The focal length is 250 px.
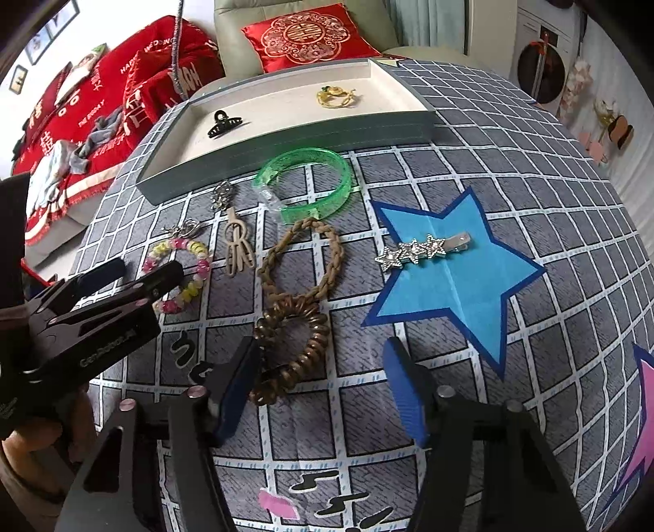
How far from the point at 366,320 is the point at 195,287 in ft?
0.371

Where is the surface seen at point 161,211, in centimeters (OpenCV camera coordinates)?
(-16.0, -6.9, 21.1)

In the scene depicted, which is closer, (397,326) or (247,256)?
(397,326)

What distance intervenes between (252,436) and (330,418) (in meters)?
0.044

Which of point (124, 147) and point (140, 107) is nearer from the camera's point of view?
point (140, 107)

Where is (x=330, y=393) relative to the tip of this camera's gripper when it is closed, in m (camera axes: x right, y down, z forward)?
(0.004, 0.021, -0.010)

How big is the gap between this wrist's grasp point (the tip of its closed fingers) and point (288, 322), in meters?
0.025

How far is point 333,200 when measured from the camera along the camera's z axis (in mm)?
166

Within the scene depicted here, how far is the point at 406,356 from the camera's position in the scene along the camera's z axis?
0.305ft

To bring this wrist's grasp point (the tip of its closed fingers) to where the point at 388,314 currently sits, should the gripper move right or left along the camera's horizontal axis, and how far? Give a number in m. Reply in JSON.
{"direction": "right", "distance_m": 0.036}

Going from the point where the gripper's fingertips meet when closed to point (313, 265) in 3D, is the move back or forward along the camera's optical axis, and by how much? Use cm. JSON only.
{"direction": "forward", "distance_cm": 2.5}

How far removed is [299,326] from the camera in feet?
0.452

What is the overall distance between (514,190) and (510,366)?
148 mm

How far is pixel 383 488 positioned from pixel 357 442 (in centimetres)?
3.1

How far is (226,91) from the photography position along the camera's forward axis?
0.282 metres

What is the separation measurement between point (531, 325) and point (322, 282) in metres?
0.135

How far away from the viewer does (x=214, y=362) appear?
13.5 cm

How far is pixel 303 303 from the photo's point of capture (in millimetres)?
132

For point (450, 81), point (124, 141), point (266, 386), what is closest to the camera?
point (266, 386)

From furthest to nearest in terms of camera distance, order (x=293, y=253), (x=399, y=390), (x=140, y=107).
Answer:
(x=140, y=107) > (x=293, y=253) > (x=399, y=390)

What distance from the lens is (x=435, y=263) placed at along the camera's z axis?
0.465ft

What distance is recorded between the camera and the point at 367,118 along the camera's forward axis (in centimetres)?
16.9

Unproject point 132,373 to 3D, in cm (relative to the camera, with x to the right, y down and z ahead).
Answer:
(-14.0, 7.0, 13.9)

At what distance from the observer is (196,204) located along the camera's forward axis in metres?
0.202

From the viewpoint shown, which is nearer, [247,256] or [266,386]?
[266,386]

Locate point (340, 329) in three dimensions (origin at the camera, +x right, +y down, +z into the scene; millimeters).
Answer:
(11, 27, 134)

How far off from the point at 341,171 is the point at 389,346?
0.138m
